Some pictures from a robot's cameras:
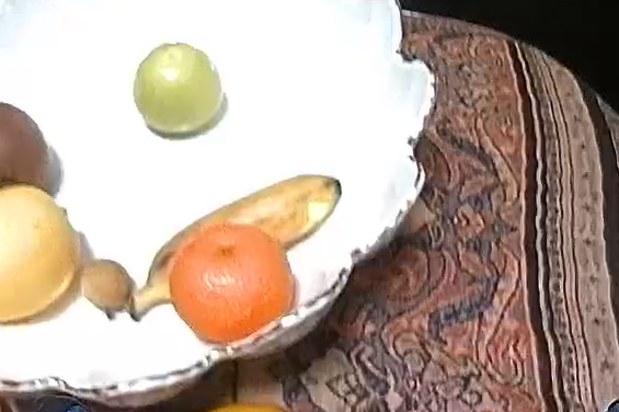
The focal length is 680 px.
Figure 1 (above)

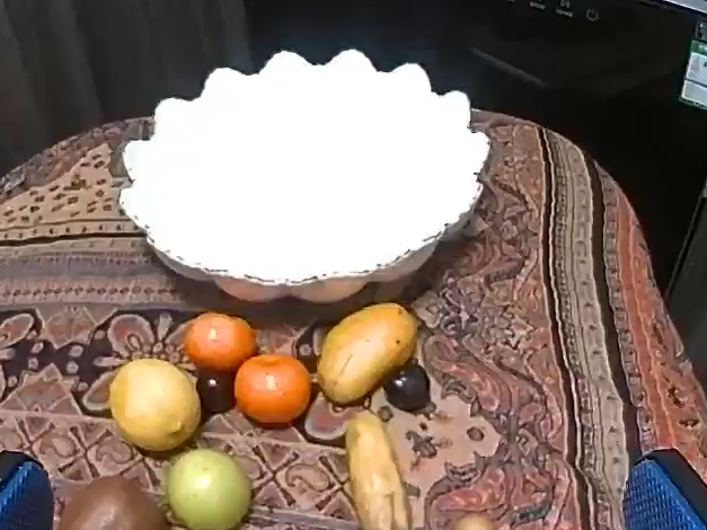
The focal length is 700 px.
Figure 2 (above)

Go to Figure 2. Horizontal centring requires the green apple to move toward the right.
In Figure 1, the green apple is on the left.
